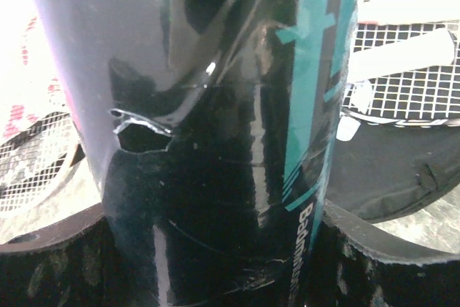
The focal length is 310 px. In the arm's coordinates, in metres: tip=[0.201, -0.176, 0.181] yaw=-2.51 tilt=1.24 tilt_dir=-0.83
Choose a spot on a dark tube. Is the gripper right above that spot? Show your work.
Dark tube: at (221, 137)
Where the gripper would land: (225, 183)
Error right in the picture ~ 0.033 m
Error up in the picture ~ -0.011 m (measured parallel to the ground, though from here the point appears above the landing spot)
Picture right, in the arm's axes = (cos(yaw), sin(yaw)) = (cos(-2.51), sin(-2.51)) = (-0.807, -0.590)
Picture up, in the arm's axes = (-sin(yaw), cos(yaw)) = (0.590, -0.807)
Move = error right * picture right + error up * picture up = 0.033 * (-0.807, -0.590) + (-0.011) * (0.590, -0.807) = (-0.033, -0.011) m
Target = tip + move = (0.201, -0.176) + (-0.033, -0.011) = (0.168, -0.187) m
Length of the move = sqrt((-0.033)**2 + (-0.011)**2) = 0.035 m
Lined up (within 0.02 m)? 0.035 >= 0.02, so no
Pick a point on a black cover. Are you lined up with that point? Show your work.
Black cover: at (408, 174)
Where the gripper would land: (225, 183)
Error right in the picture ~ 0.107 m
Error up in the picture ~ 0.032 m
Picture right, in the arm's axes = (cos(yaw), sin(yaw)) = (cos(-2.51), sin(-2.51)) = (-0.807, -0.590)
Picture up, in the arm's axes = (-sin(yaw), cos(yaw)) = (0.590, -0.807)
Move = error right * picture right + error up * picture up = 0.107 * (-0.807, -0.590) + 0.032 * (0.590, -0.807) = (-0.067, -0.089) m
Target = tip + move = (0.201, -0.176) + (-0.067, -0.089) = (0.134, -0.265) m
Length of the move = sqrt((-0.067)**2 + (-0.089)**2) = 0.111 m
Lined up (within 0.02 m)? 0.111 >= 0.02, so no
